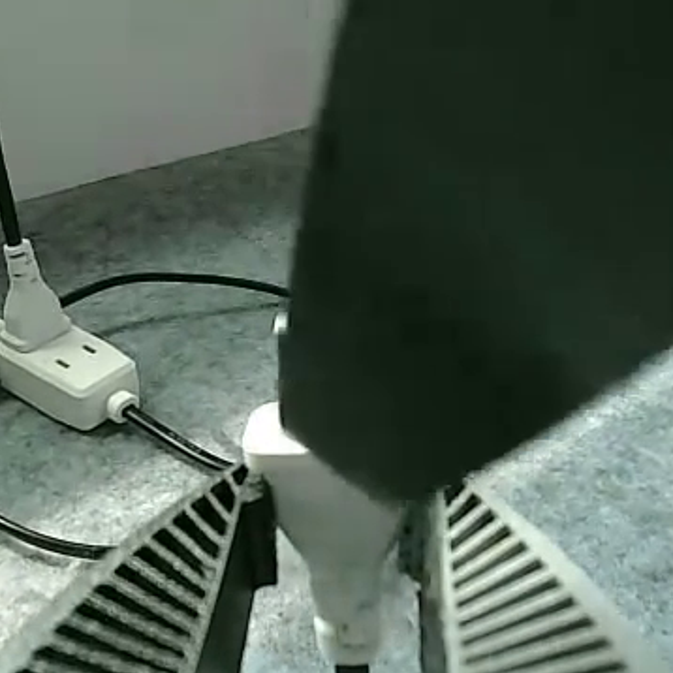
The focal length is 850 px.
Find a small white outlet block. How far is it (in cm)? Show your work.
Pixel: (68, 378)
Edge pixels: (45, 414), (85, 333)
Span in the image = √((85 - 45)² + (414 - 333)²) = 90 px
True span ≈ 3.2 cm
Depth = focal length × true span / span in the image = 850 × 3.2 / 90 = 30.2 cm
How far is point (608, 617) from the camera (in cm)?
9.2
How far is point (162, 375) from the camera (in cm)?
32.7
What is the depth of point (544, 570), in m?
0.100
